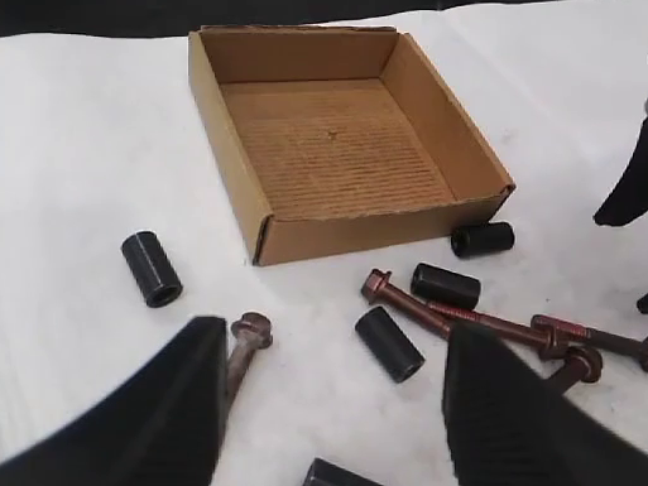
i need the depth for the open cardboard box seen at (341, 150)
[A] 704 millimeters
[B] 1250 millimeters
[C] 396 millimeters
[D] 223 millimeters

C

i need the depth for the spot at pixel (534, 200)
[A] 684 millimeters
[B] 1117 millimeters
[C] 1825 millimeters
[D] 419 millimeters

D

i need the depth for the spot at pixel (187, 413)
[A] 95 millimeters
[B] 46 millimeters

A

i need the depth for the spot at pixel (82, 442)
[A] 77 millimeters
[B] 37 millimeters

A

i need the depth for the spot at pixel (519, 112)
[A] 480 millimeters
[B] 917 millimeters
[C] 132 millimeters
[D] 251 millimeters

A

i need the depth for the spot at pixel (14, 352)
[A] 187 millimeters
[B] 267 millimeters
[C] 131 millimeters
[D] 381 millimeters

B

